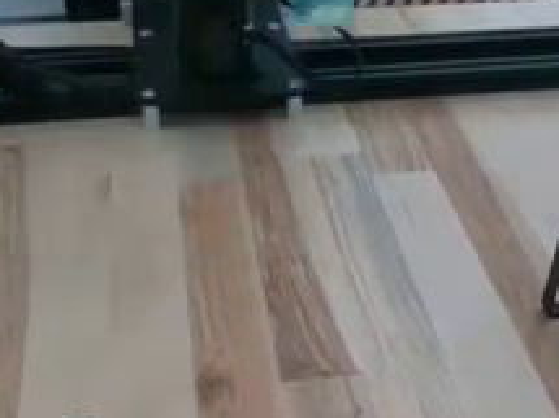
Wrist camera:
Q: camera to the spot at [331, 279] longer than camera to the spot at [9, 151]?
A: No.
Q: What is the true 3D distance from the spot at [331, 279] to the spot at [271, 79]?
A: 8.5 inches.
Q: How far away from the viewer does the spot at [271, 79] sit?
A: 25.7 inches.
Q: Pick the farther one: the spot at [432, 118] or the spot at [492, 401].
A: The spot at [432, 118].
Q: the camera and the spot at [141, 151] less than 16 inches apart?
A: No.
